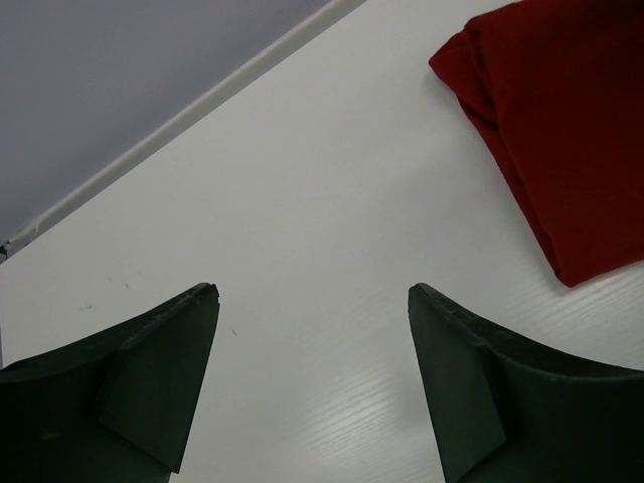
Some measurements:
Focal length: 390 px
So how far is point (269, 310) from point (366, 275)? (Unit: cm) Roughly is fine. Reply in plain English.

Close to 9 cm.

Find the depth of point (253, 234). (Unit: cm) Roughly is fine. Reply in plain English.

It's about 37 cm away.

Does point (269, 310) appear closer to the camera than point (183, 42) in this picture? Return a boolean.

True

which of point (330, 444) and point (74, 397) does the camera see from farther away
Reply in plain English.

My answer is point (330, 444).

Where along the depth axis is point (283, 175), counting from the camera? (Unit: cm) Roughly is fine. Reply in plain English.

Point (283, 175) sits about 38 cm away.

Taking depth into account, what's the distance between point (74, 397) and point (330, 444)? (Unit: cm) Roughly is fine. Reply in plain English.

It's about 25 cm.

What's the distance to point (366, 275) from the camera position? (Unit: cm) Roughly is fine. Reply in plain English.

Close to 32 cm.

